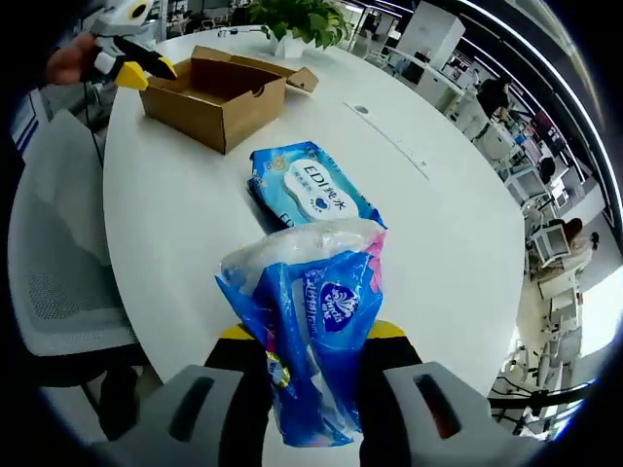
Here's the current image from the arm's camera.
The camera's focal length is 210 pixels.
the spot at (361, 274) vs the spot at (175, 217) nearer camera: the spot at (361, 274)
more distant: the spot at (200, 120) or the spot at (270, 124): the spot at (270, 124)
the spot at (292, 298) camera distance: 8 cm
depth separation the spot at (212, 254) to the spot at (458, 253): 10 cm
